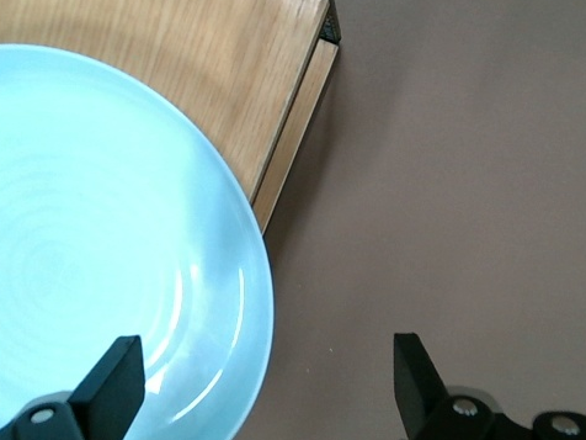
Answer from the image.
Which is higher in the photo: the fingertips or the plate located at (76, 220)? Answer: the plate located at (76, 220)
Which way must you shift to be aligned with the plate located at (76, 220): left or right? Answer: left
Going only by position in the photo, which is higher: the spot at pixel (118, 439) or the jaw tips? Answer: the jaw tips
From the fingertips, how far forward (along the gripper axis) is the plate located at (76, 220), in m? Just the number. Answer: 0.027
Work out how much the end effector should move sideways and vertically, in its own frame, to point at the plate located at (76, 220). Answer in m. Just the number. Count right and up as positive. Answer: [-0.076, 0.039]
